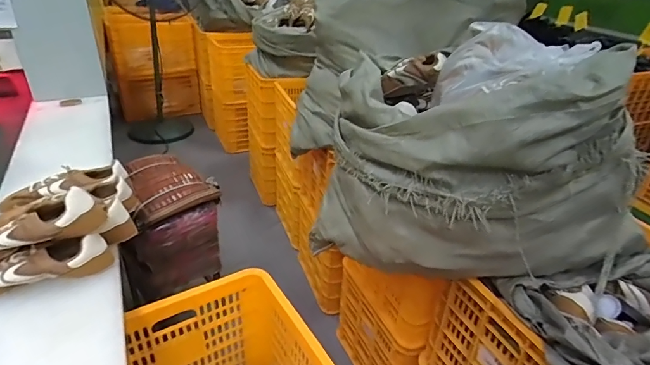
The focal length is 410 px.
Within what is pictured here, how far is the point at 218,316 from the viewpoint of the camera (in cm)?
96.0

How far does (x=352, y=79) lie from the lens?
91.2 centimetres

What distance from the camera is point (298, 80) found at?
6.186 feet

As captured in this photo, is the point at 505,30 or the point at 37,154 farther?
the point at 37,154

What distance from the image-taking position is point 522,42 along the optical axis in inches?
34.56

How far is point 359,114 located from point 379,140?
93 millimetres

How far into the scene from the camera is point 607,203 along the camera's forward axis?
83.3cm

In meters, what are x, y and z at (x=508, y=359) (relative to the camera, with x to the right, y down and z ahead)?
(0.373, 0.360, 0.838)

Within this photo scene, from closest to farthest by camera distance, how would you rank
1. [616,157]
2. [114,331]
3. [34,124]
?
[114,331]
[616,157]
[34,124]

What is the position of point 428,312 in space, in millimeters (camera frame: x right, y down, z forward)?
(280, 350, 1117)

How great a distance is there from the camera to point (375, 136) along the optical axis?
0.82 m

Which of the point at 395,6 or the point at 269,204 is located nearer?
the point at 395,6

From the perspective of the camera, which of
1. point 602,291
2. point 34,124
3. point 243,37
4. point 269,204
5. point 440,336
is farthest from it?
point 243,37

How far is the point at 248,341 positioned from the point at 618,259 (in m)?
0.89

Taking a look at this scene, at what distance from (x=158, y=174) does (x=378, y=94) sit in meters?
0.85

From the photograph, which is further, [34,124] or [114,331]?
[34,124]

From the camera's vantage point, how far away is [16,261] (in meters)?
0.73

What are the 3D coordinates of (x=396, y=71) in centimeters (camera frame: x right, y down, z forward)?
(16.8, -26.1, 96.8)

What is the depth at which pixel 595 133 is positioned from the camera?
734 millimetres

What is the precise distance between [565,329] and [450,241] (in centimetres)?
24.4

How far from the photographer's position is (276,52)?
2042 millimetres

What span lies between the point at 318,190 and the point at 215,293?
2.394ft

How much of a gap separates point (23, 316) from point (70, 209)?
0.18m
